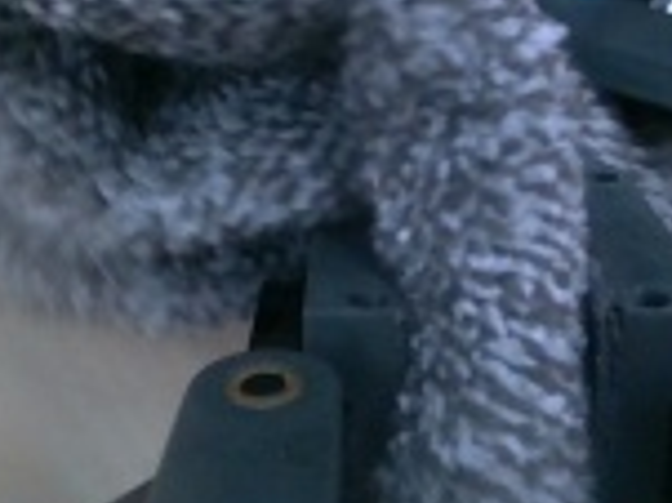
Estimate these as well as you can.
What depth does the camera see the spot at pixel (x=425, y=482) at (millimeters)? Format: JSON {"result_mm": 78}
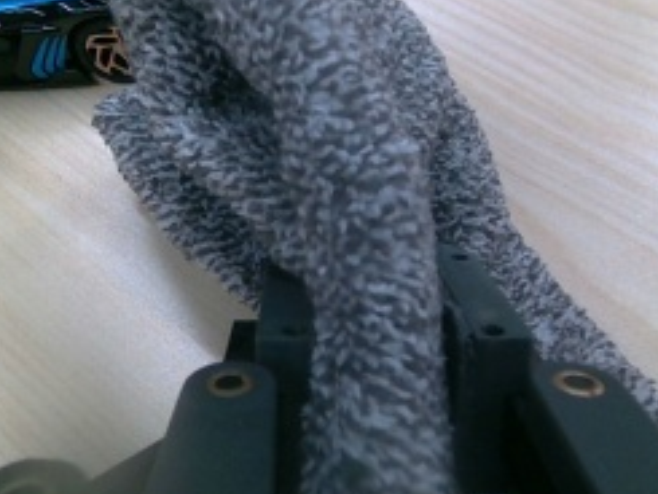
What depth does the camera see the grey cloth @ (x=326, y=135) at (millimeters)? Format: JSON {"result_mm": 78}
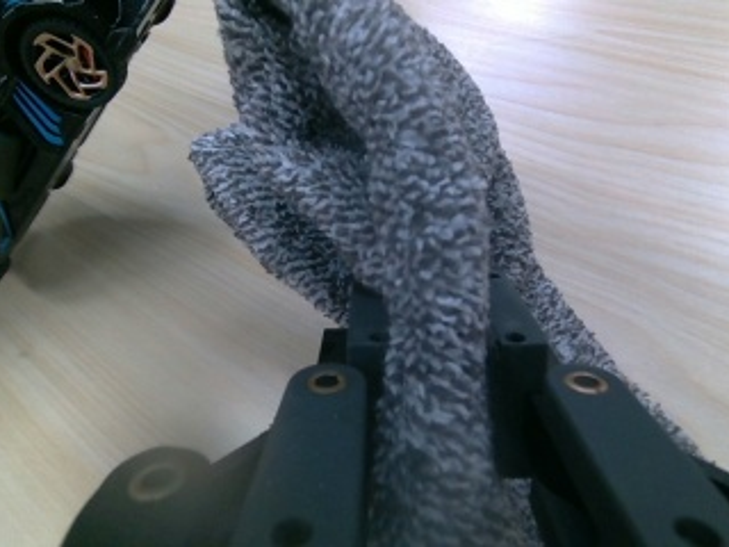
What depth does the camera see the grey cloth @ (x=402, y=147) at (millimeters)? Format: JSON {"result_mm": 79}
